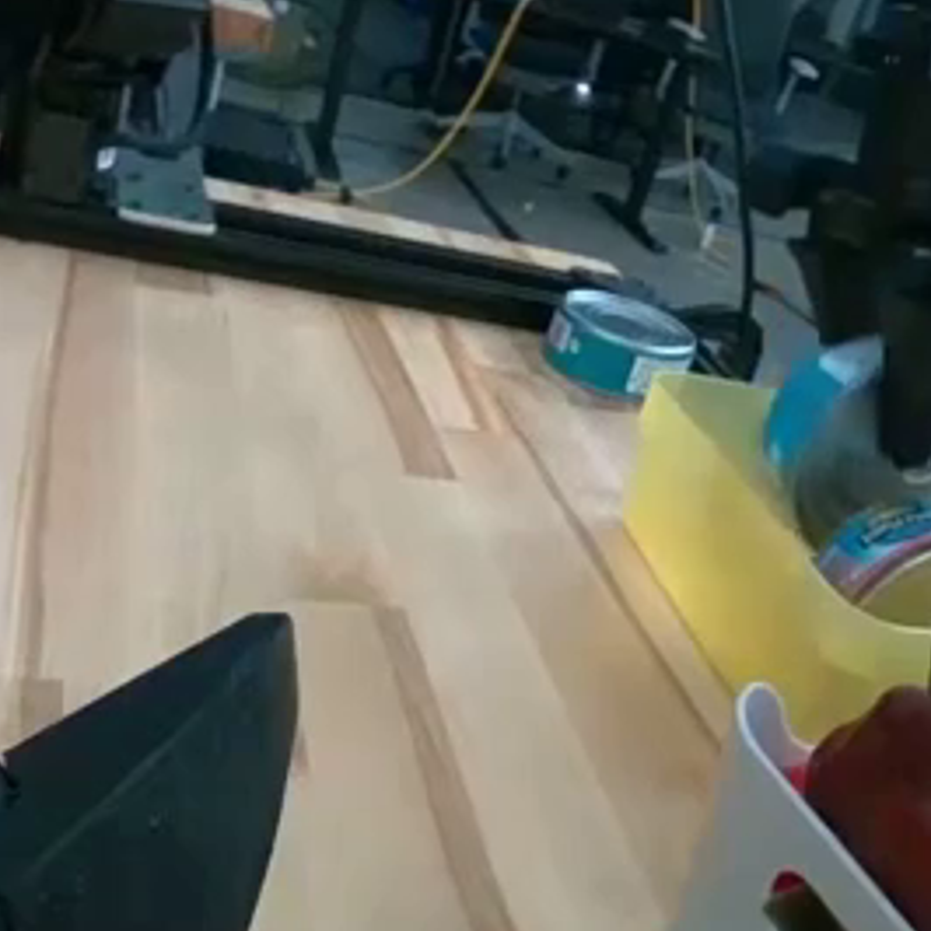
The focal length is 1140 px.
Operator: How wide does the can near 621,341 measure in inches? Number only.
Robot: 3.1
